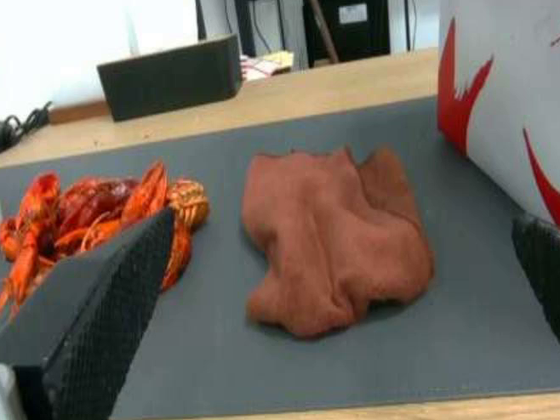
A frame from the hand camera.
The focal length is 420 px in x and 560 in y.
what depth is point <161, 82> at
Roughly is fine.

Approximately 29 inches

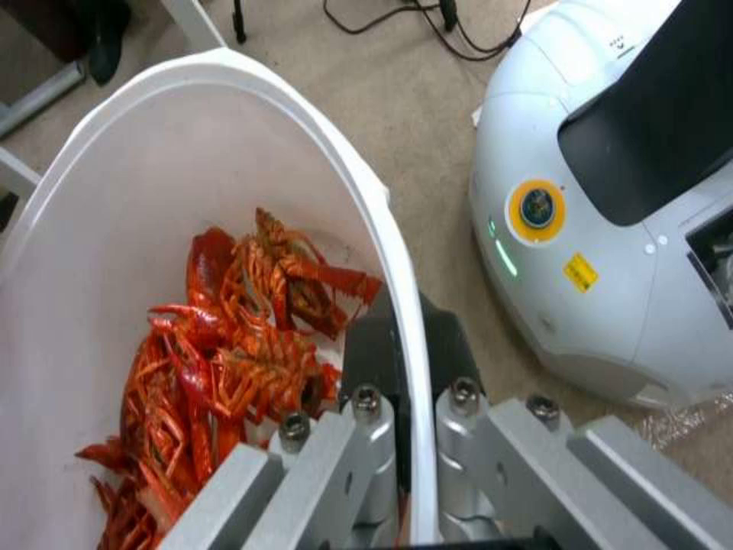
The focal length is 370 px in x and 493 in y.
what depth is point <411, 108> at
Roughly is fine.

Approximately 40 inches

